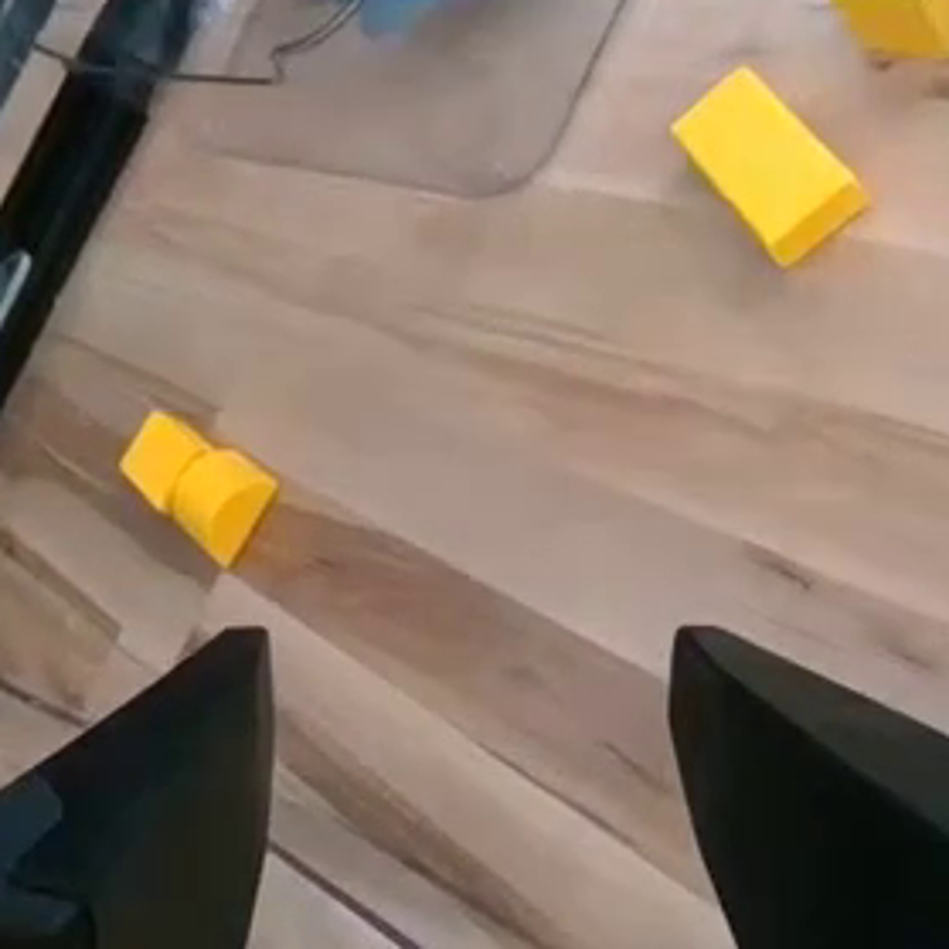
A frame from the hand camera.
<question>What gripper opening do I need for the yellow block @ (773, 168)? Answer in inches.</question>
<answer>1.1 inches.</answer>
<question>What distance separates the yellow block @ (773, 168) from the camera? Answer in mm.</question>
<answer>316 millimeters.</answer>
